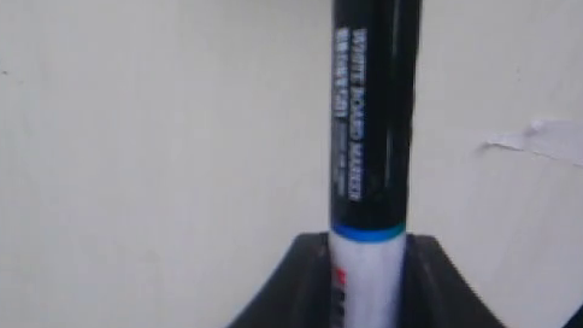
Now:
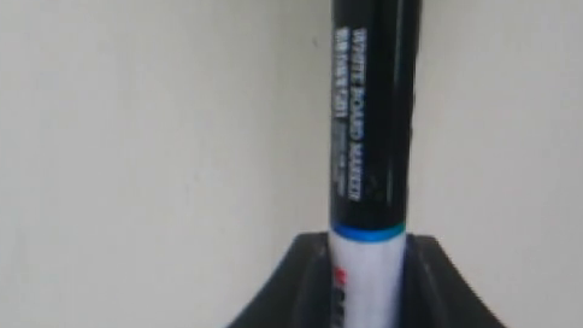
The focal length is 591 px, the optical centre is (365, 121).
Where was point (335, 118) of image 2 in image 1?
moved
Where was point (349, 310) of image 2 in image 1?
moved
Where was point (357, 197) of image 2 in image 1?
moved
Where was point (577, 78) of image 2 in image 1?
out of view
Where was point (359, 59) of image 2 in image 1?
moved
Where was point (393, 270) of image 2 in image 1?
moved
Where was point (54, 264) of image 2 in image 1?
out of view
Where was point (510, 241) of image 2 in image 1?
out of view
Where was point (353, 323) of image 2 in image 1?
moved
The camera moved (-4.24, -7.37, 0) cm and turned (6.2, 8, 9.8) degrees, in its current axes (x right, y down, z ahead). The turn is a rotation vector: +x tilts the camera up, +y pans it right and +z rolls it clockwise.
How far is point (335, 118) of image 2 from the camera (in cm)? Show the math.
In image 1: it moved, so can't triangulate
Depth ≈ 9.7 cm
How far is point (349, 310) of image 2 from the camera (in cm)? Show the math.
In image 1: it moved, so can't triangulate
Depth ≈ 10.6 cm
